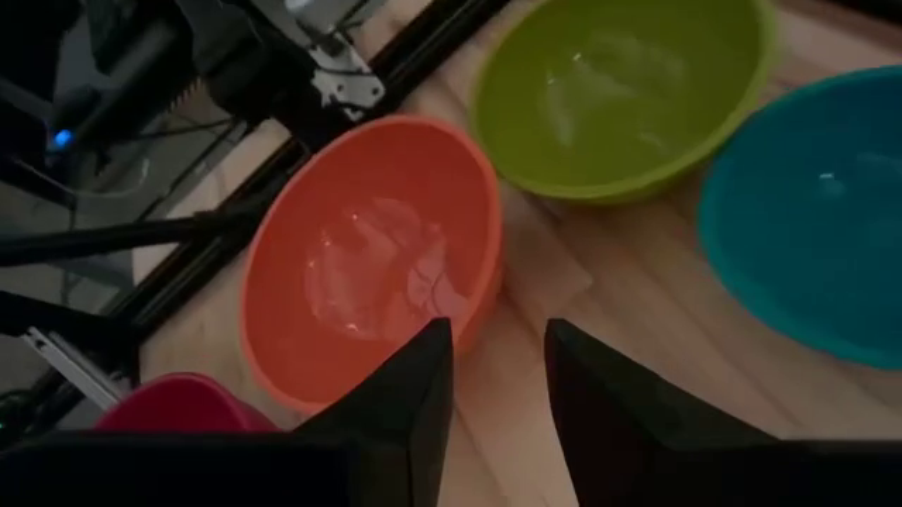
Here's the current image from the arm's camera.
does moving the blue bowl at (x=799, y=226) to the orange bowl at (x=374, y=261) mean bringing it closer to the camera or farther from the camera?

Farther.

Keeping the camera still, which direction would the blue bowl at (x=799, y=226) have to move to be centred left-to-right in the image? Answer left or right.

Left.

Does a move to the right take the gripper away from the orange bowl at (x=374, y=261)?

Yes.

